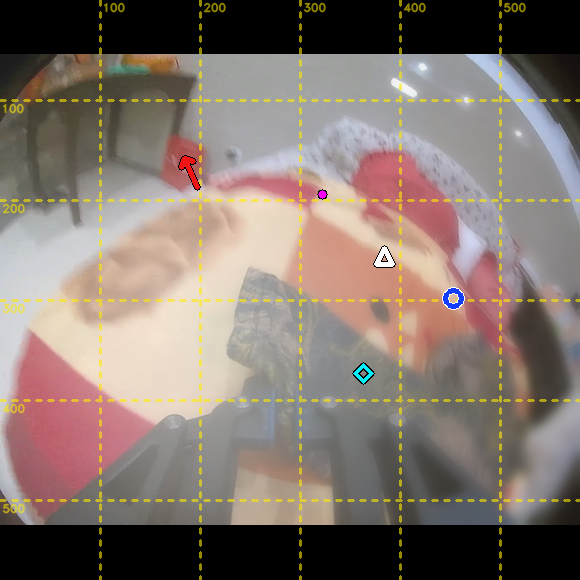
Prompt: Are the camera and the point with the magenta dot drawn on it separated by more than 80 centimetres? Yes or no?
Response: No

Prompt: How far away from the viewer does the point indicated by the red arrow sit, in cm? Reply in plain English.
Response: Maybe 103.1 centimetres.

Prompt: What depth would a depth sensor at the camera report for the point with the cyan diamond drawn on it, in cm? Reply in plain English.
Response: 15.6 centimetres or so.

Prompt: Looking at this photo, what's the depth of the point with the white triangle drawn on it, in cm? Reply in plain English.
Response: Roughly 27.4 centimetres.

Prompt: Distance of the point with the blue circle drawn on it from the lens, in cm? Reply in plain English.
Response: I'd say 29.8 centimetres.

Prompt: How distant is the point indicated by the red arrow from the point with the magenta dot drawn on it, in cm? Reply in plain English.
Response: About 117.5 centimetres apart.

